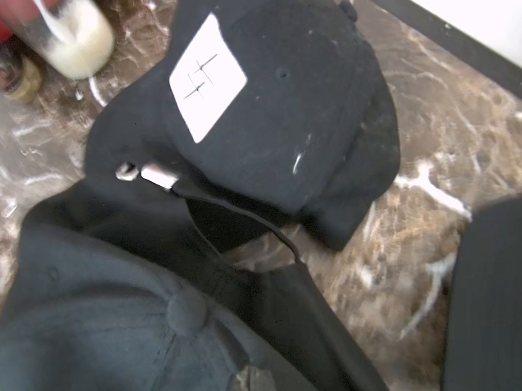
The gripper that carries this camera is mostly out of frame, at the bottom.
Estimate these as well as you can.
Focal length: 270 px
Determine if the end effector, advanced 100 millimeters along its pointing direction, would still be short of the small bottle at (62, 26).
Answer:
Yes
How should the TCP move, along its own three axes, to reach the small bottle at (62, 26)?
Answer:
Left: 158 millimeters / up: 131 millimeters / forward: 206 millimeters
